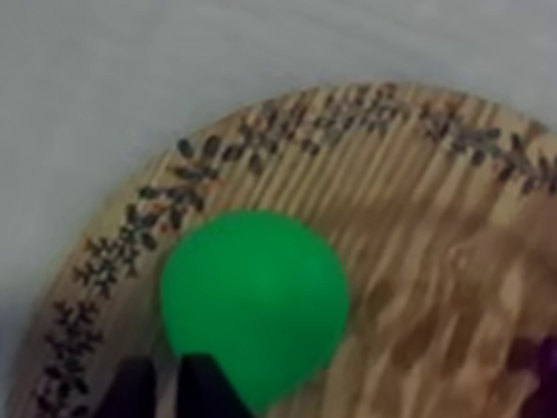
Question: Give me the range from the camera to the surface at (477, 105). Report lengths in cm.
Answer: About 32.2 cm

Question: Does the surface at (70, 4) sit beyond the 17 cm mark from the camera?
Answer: Yes

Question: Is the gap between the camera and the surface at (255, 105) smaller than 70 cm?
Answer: Yes

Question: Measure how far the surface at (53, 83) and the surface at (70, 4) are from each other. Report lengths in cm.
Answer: About 4.1 cm

